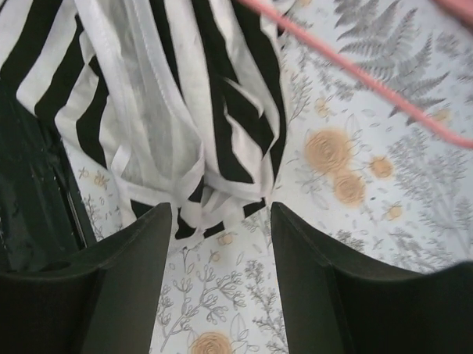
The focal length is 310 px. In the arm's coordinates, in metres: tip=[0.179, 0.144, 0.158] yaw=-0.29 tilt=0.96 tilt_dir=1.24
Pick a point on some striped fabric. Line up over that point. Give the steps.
Striped fabric: at (154, 74)
Where the gripper would land: (214, 204)
Error right in the picture ≈ -0.040 m
Error up in the picture ≈ 0.083 m
Picture right, in the arm's axes = (cos(yaw), sin(yaw)) = (cos(-0.29), sin(-0.29)) = (0.958, -0.286)
Picture up, in the arm's axes = (-sin(yaw), cos(yaw)) = (0.286, 0.958)
Move = error right * picture right + error up * picture up = -0.040 * (0.958, -0.286) + 0.083 * (0.286, 0.958) = (-0.015, 0.091) m
Goal = tip + move = (0.179, 0.144) + (-0.015, 0.091) = (0.164, 0.235) m
Length of the move = sqrt((-0.015)^2 + 0.091^2) = 0.092 m
Lined up before moving (within 0.02 m)? 0.092 >= 0.02, so no
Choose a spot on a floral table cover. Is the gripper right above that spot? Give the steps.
Floral table cover: at (374, 181)
Where the gripper would land: (214, 204)
Error right in the picture ≈ 0.157 m
Error up in the picture ≈ 0.022 m
Picture right, in the arm's axes = (cos(yaw), sin(yaw)) = (cos(-0.29), sin(-0.29)) = (0.958, -0.286)
Picture up, in the arm's axes = (-sin(yaw), cos(yaw)) = (0.286, 0.958)
Move = error right * picture right + error up * picture up = 0.157 * (0.958, -0.286) + 0.022 * (0.286, 0.958) = (0.157, -0.024) m
Goal = tip + move = (0.179, 0.144) + (0.157, -0.024) = (0.336, 0.120) m
Length of the move = sqrt(0.157^2 + (-0.024)^2) = 0.159 m
Lined up (within 0.02 m)? 0.159 >= 0.02, so no
